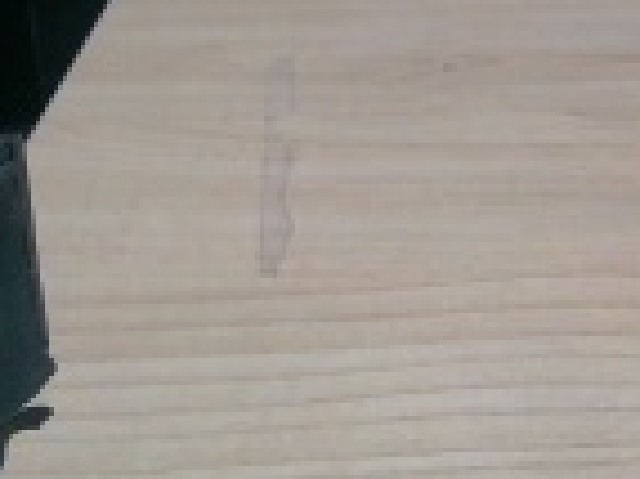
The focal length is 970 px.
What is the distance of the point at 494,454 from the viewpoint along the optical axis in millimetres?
196

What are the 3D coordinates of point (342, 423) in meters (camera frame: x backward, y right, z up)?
(-0.206, 0.005, -0.038)

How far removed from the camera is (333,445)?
0.658 feet

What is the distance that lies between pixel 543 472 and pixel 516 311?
0.053 metres

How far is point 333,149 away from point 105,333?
106mm

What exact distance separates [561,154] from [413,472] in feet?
0.476

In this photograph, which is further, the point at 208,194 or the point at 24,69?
the point at 24,69

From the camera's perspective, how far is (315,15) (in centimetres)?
42.4

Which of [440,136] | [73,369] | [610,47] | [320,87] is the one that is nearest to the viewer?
[73,369]

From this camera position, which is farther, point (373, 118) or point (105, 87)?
point (105, 87)

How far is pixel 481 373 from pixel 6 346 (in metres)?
0.146

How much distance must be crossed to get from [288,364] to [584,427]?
66 millimetres

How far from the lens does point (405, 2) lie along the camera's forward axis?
17.24 inches

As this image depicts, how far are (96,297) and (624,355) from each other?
12.8 cm

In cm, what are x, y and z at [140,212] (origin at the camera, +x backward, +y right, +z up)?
(-28.4, -5.0, 0.8)

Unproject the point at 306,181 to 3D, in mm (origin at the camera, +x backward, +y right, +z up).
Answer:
(-296, -3, 18)

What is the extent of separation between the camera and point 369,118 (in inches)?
13.04

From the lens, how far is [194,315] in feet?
0.788

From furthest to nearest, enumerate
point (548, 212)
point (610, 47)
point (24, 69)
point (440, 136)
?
point (24, 69) → point (610, 47) → point (440, 136) → point (548, 212)

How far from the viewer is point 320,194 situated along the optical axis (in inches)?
11.35

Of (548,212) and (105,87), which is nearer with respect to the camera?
(548,212)

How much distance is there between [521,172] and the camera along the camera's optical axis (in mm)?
294

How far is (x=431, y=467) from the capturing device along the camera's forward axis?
194 millimetres
